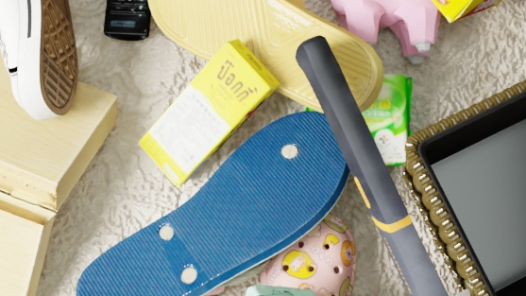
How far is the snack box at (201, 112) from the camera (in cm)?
83.2
